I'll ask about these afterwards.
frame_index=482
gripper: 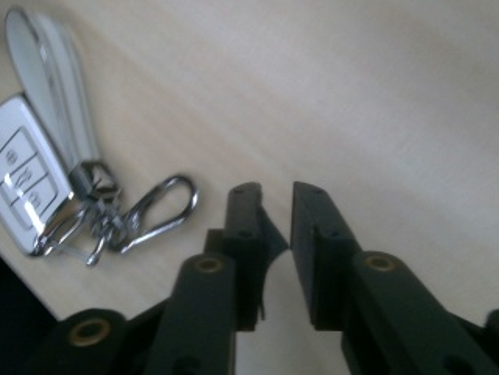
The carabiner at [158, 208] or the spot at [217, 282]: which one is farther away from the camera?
the carabiner at [158, 208]
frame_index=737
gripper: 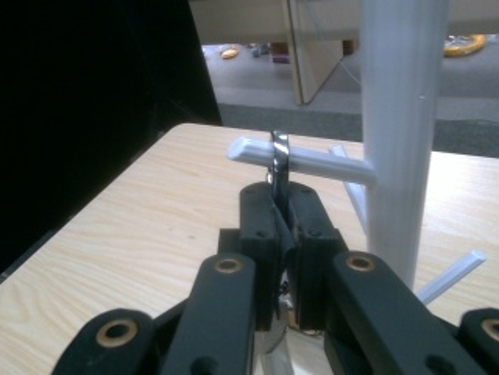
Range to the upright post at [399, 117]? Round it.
10cm
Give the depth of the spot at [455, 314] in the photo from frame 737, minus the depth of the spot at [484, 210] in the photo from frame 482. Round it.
13cm
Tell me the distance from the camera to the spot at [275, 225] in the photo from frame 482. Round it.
13cm
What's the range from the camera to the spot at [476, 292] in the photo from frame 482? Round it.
12cm
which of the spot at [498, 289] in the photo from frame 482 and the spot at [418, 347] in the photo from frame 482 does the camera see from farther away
the spot at [498, 289] in the photo from frame 482
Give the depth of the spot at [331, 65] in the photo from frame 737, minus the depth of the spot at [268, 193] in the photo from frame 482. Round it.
183cm
